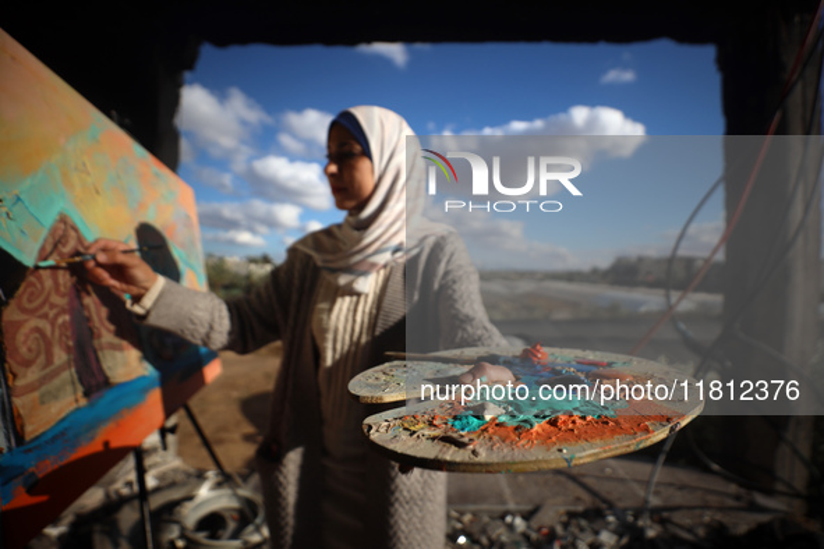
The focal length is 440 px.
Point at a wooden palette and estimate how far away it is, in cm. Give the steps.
Pixel: (523, 443)
Opposite edges: (364, 421), (702, 404)
Apparent size = sqrt((702 - 364)^2 + (421 - 404)^2) = 338 px
Real size ≈ 38.5 cm
Distance = focal length * real size / apparent size = 440 * 38.5 / 338 = 50.1 cm
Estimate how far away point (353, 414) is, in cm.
89.3
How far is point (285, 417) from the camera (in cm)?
92.3
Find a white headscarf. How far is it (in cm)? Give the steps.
Pixel: (381, 211)
Opposite edges: (352, 287), (405, 120)
Apparent size = sqrt((405 - 352)^2 + (287 - 120)^2) = 175 px
Real size ≈ 34.1 cm
Distance = focal length * real size / apparent size = 440 * 34.1 / 175 = 85.7 cm
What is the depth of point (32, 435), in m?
0.639
